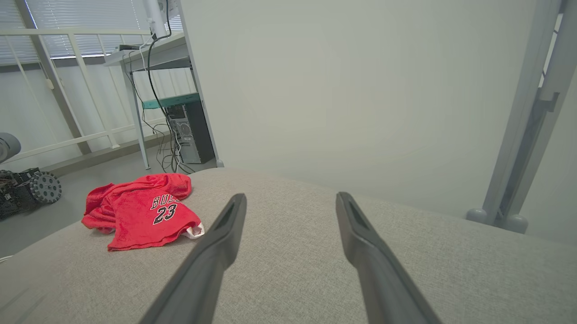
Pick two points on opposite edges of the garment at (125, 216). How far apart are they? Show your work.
True size: about 15.1 cm
Edge pixels: (85, 226), (183, 204)
Size in the image = sqrt((183 - 85)^2 + (226 - 204)^2) = 100 px
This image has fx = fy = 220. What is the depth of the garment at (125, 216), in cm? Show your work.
Depth = focal length * true size / size in the image = 220 * 15.1 / 100 = 33.2 cm
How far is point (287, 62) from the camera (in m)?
0.663
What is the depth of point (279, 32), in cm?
64.1
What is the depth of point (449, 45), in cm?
43.9
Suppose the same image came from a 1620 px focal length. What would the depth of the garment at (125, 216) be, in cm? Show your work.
Depth = focal length * true size / size in the image = 1620 * 15.1 / 100 = 244.6 cm
